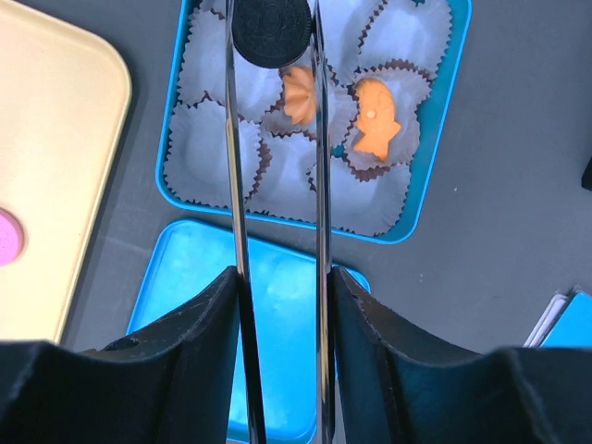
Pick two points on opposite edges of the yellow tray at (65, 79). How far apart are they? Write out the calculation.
Physical size ≈ 21.9 cm
Edge pixels: (65, 23), (65, 319)
Size in pixels = 319 − 23 = 296 px
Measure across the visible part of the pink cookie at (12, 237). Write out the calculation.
Physical size ≈ 3.4 cm
Edge pixels: (12, 215), (12, 261)
Size in pixels = 261 − 215 = 46 px
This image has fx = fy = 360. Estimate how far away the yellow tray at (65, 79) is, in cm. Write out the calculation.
Distance from the camera = focal length × physical size / size in pixels = 360 × 21.9 / 296 = 26.6 cm
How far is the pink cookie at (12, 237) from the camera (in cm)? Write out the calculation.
Distance from the camera = focal length × physical size / size in pixels = 360 × 3.4 / 46 = 26.6 cm
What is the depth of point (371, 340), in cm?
7.7
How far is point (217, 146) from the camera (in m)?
0.279
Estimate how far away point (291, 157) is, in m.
0.272
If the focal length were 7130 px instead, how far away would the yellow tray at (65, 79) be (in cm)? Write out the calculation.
Distance from the camera = focal length × physical size / size in pixels = 7130 × 21.9 / 296 = 527.5 cm
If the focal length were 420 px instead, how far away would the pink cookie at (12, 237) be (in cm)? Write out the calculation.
Distance from the camera = focal length × physical size / size in pixels = 420 × 3.4 / 46 = 31.0 cm
